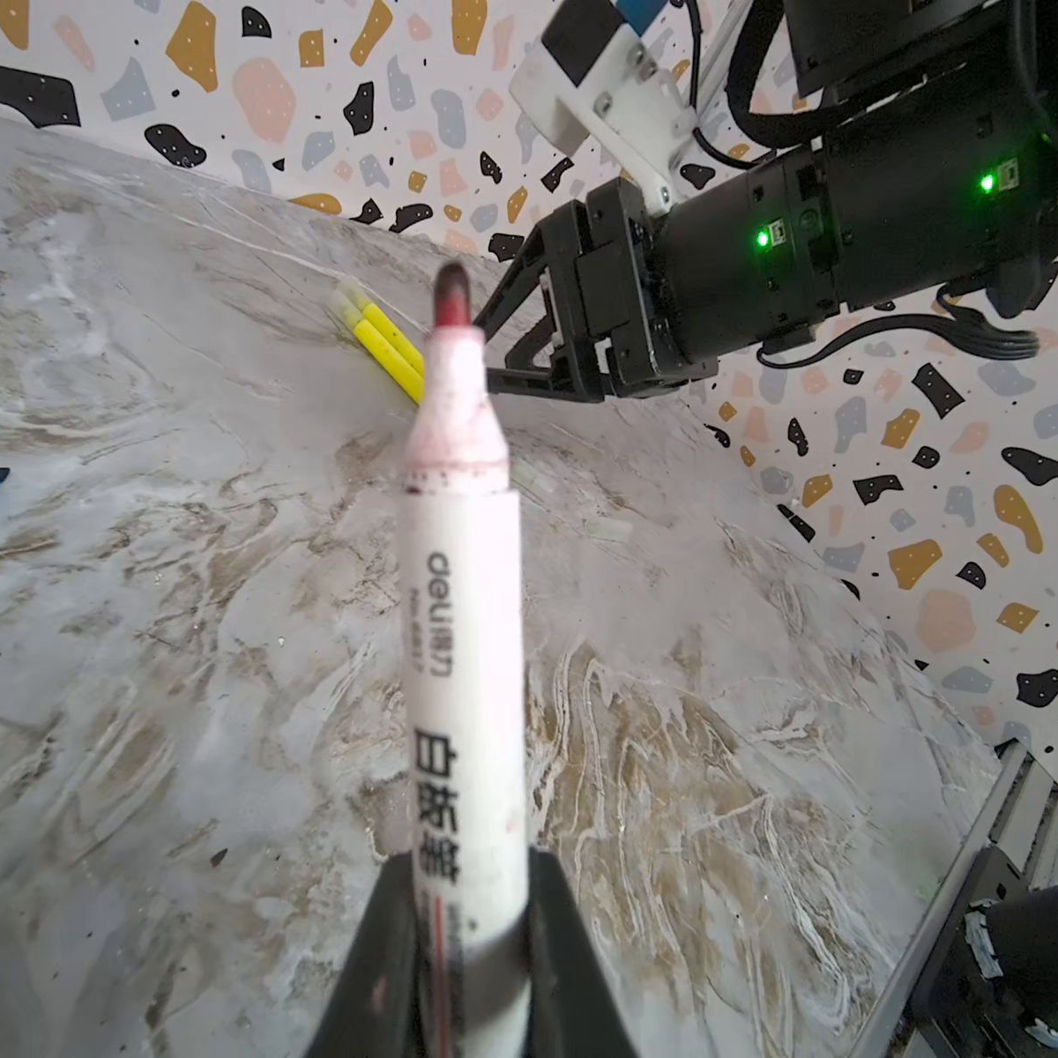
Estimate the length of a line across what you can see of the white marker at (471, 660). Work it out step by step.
Real span ≈ 1.2 cm
Edge pixels: (406, 662), (523, 659)
Apparent span = sqrt((523 - 406)^2 + (662 - 659)^2) = 117 px
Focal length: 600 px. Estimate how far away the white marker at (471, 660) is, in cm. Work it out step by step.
Depth = focal length * real span / apparent span = 600 * 1.2 / 117 = 6.2 cm
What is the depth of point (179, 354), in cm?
35.9
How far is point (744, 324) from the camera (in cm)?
22.0
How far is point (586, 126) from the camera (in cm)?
23.5
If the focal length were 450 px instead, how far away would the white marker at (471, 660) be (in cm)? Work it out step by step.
Depth = focal length * real span / apparent span = 450 * 1.2 / 117 = 4.6 cm
